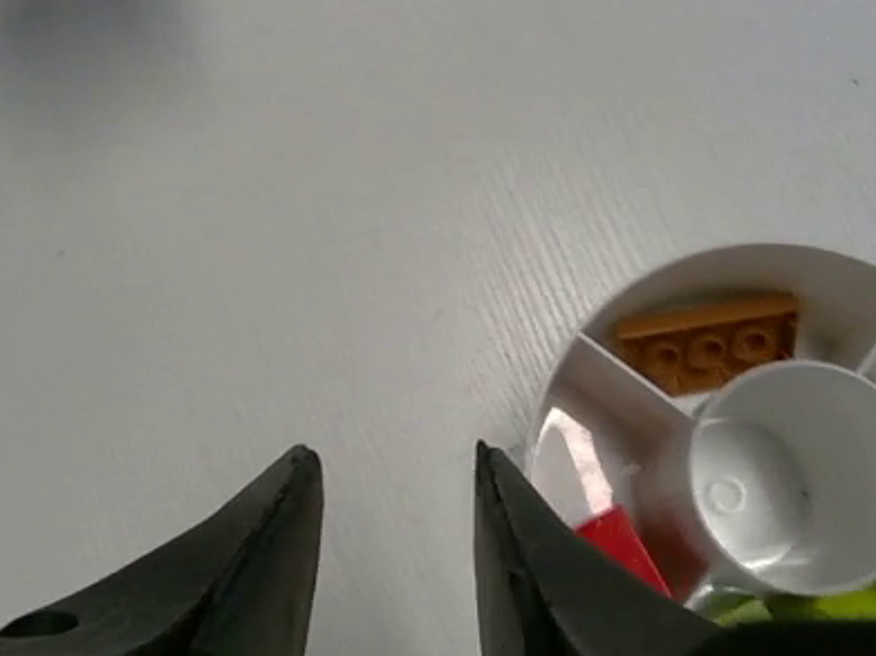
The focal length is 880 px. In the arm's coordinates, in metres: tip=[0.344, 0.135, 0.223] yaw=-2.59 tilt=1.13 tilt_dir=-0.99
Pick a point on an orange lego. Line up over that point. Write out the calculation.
Orange lego: pixel (706, 341)
Spot straight below the gripper: (451, 538)
Gap right in the image ≈ 0.092 m
Gap up in the image ≈ 0.066 m
Image right, in the arm's axes = (cos(yaw), sin(yaw)) = (cos(-2.59), sin(-2.59)) = (-0.852, -0.524)
Image up, in the arm's axes = (-sin(yaw), cos(yaw)) = (0.524, -0.852)
Move = gap right * image right + gap up * image up = 0.092 * (-0.852, -0.524) + 0.066 * (0.524, -0.852) = (-0.044, -0.104) m
Goal = tip + move = (0.344, 0.135) + (-0.044, -0.104) = (0.300, 0.031) m
Distance to move = sqrt((-0.044)^2 + (-0.104)^2) = 0.113 m
Lined up already (within 0.02 m)? 0.113 >= 0.02, so no
